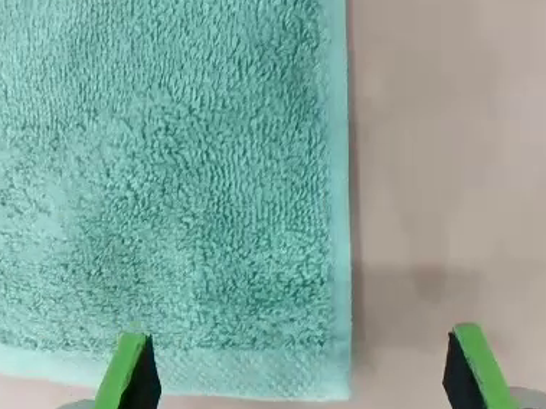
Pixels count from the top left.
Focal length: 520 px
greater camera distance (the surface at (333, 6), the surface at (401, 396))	The surface at (401, 396)
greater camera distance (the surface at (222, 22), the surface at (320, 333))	The surface at (320, 333)
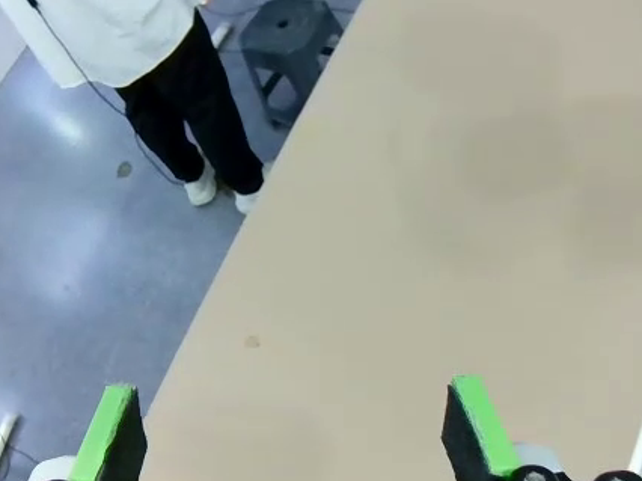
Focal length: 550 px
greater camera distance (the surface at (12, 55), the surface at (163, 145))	The surface at (12, 55)
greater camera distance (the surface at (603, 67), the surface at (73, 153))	The surface at (73, 153)
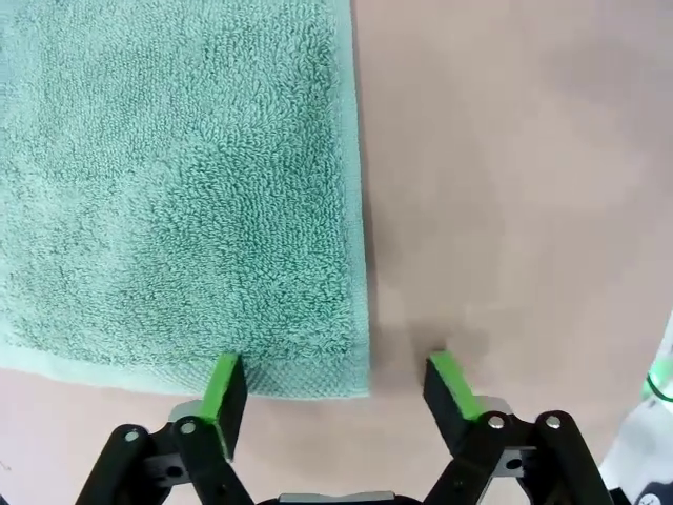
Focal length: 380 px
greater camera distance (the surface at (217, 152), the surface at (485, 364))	The surface at (485, 364)
